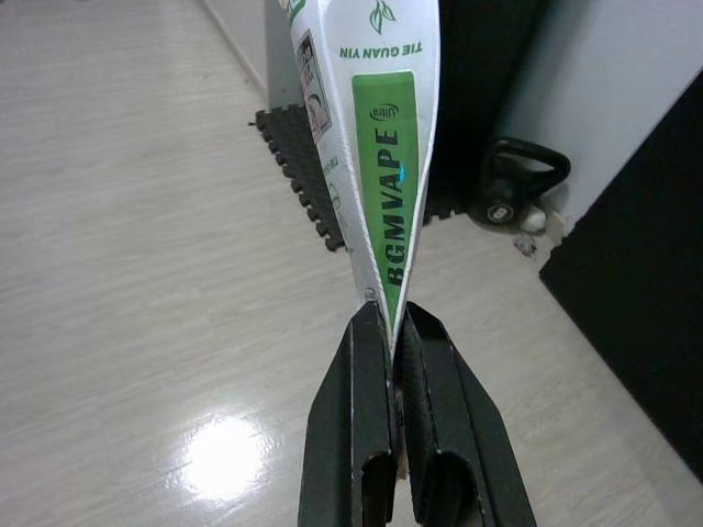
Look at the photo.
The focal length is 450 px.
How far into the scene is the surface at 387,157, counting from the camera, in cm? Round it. about 11 cm
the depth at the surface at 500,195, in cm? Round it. about 101 cm
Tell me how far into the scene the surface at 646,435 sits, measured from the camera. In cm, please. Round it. about 85 cm
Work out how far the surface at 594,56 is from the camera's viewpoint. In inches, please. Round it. about 34 in
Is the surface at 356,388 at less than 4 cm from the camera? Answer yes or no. no
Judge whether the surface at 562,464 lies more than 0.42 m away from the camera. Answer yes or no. yes
